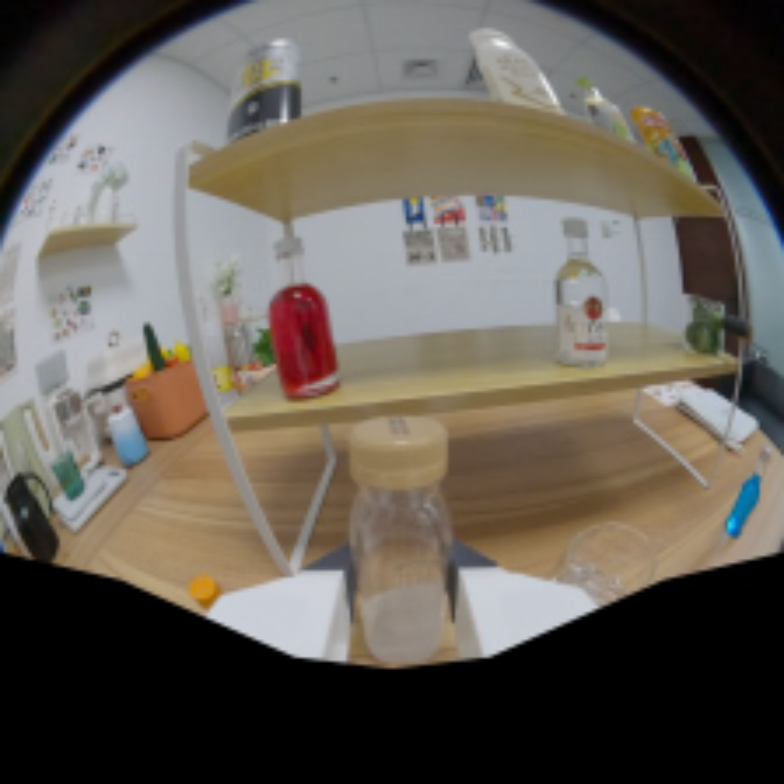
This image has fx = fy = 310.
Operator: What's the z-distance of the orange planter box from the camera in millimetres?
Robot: 510
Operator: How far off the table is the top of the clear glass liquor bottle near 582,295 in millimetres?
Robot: 251
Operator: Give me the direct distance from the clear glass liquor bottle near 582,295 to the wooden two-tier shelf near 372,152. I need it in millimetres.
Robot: 166
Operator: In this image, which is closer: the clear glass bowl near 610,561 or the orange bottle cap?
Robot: orange bottle cap
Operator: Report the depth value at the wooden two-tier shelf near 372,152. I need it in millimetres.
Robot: 158
